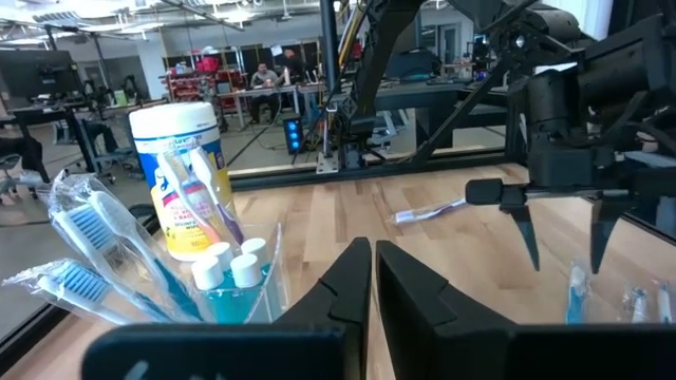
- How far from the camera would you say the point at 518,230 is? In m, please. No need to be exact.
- The camera sees the point at 518,230 at a depth of 0.48 meters.
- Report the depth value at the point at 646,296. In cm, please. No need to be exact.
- The range from the camera to the point at 646,296 is 34 centimeters.
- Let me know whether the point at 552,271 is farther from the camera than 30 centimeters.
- yes
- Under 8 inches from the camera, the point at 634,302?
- no
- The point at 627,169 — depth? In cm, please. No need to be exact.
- Looking through the camera, the point at 627,169 is about 29 centimeters away.
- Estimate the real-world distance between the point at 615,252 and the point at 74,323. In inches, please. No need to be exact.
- From the point at 615,252 to the point at 74,323 it is 25 inches.
